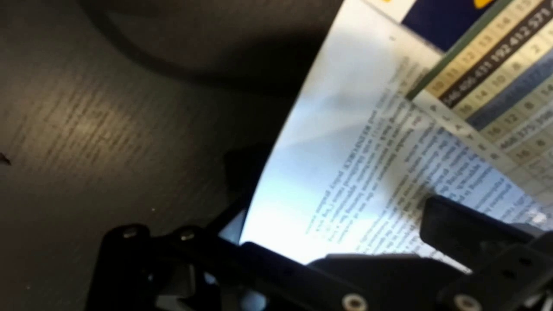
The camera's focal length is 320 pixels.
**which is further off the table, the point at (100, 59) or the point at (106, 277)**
The point at (106, 277)

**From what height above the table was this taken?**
125 mm

